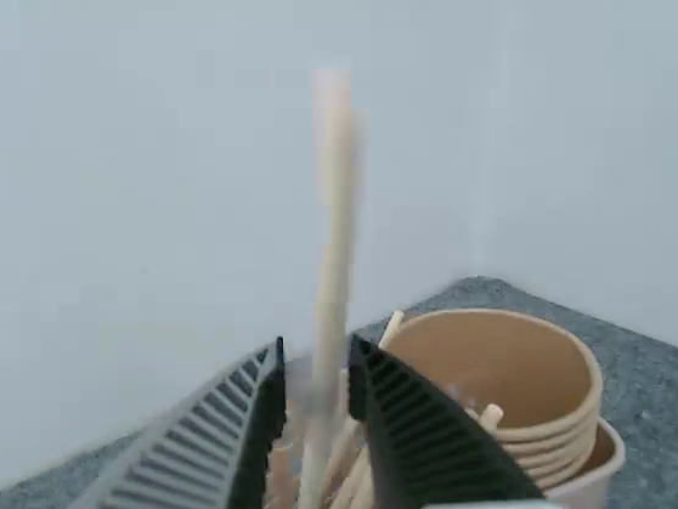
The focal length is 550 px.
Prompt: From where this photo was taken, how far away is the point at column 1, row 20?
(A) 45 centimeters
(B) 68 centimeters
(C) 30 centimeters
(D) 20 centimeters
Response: (C) 30 centimeters

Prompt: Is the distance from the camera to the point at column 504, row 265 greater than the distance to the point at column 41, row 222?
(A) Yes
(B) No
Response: (A) Yes

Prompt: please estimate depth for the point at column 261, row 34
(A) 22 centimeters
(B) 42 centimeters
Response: (B) 42 centimeters

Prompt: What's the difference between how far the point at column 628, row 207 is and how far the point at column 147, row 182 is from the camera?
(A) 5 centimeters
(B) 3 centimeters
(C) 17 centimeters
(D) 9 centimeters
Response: (C) 17 centimeters

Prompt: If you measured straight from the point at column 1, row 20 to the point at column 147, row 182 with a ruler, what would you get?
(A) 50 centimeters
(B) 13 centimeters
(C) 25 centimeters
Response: (B) 13 centimeters

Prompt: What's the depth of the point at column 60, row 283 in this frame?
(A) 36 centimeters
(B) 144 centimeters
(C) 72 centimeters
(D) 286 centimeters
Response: (A) 36 centimeters

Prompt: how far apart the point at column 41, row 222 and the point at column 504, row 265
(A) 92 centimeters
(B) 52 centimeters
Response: (B) 52 centimeters

